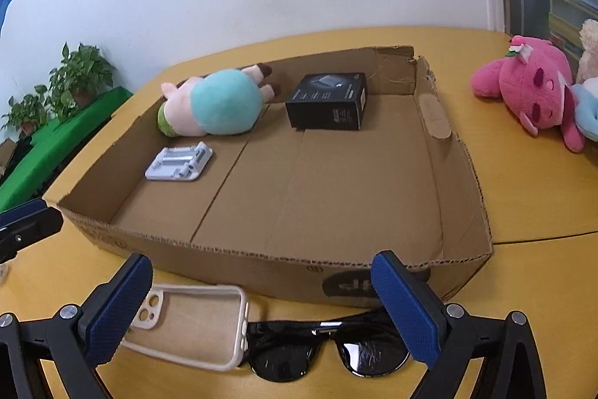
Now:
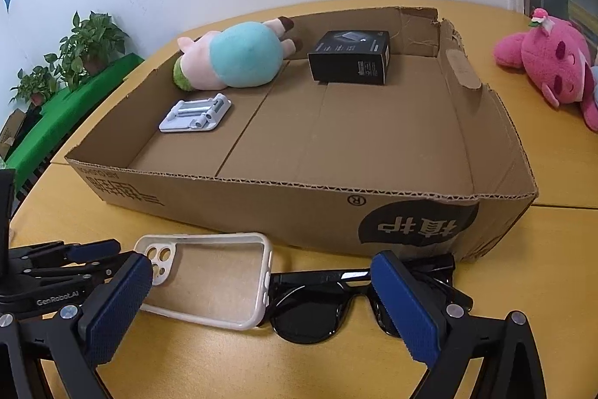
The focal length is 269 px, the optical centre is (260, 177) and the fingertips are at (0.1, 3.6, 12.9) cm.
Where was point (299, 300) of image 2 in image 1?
[275, 343]
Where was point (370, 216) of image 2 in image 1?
[329, 279]
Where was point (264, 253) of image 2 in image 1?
[241, 305]
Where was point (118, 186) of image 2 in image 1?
[108, 238]
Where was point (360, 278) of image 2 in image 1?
[327, 327]
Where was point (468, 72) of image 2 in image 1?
[439, 120]
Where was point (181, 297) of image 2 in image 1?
[168, 340]
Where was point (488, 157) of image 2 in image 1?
[454, 207]
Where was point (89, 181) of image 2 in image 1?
[81, 229]
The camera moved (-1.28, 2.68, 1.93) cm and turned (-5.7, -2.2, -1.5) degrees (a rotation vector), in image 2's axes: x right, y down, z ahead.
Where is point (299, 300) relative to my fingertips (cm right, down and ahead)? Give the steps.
Match in image 1: (275, 343)
Lens distortion: too large to triangulate
Estimated depth ≈ 17.3 cm
Right of the camera ≈ 2.8 cm
Down from the camera ≈ 8.6 cm
From the fingertips = (right, down, depth) - fingertips = (2.8, 8.6, 17.3) - (0.1, 3.6, 12.9) = (2.7, 5.0, 4.4) cm
Between the fingers? no
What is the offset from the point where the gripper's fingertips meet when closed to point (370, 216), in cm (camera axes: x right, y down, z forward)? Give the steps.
Match in image 1: (329, 279)
Lens distortion: too large to triangulate
Estimated depth ≈ 13.7 cm
Right of the camera ≈ 6.0 cm
Down from the camera ≈ 2.2 cm
From the fingertips = (right, down, depth) - fingertips = (6.0, 2.2, 13.7) - (0.1, 3.6, 12.9) = (5.9, -1.4, 0.8) cm
Between the fingers? no
